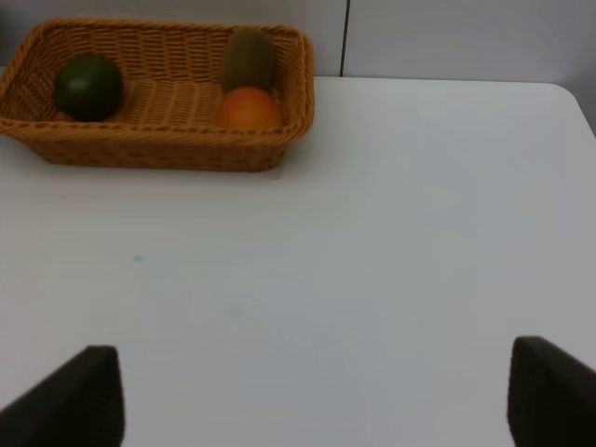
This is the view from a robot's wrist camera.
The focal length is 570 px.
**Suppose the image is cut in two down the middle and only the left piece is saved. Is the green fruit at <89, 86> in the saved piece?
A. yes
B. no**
A

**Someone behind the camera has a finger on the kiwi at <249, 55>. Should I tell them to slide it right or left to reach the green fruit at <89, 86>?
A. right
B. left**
B

